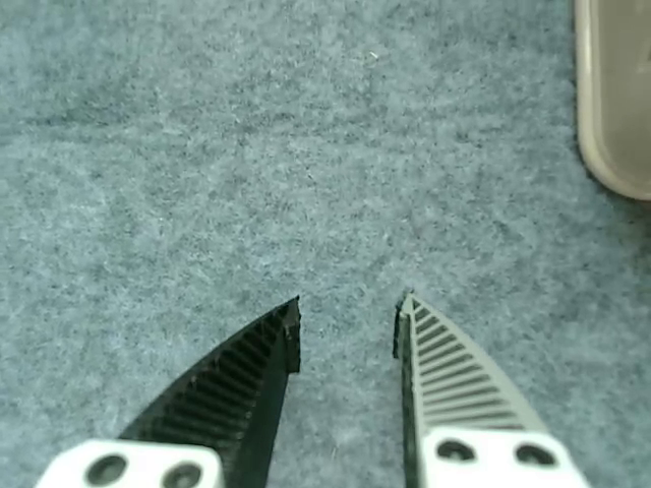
camera to the point at x=611, y=364 distance pls
Answer in a sentence.
The point at x=611, y=364 sits about 12.2cm away.

Looking at this photo, is the point at x=365, y=90 or the point at x=206, y=423 farther from where the picture was taken? Answer in a sentence.
I think the point at x=365, y=90.

Does the point at x=423, y=339 lie beyond 8.4cm of the camera? Return a boolean.
true

